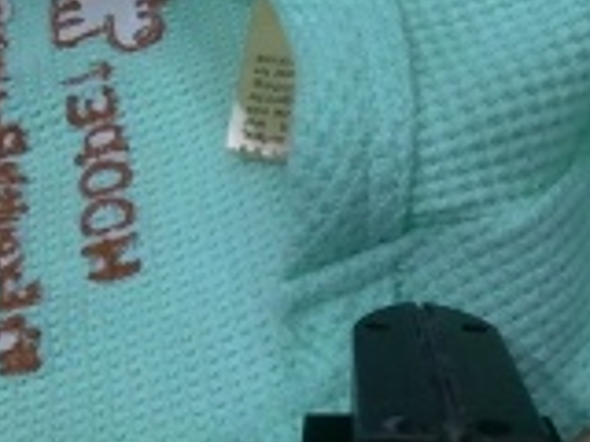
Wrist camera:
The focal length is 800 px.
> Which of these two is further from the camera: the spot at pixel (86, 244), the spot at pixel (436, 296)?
spot at pixel (86, 244)
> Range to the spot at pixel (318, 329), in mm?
97
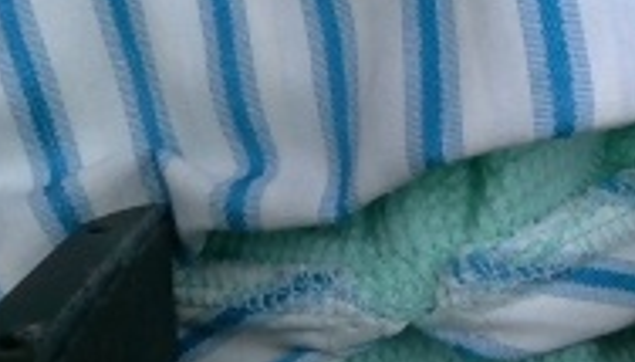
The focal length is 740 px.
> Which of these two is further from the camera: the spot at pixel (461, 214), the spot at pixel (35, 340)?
spot at pixel (461, 214)
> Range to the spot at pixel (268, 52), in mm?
81
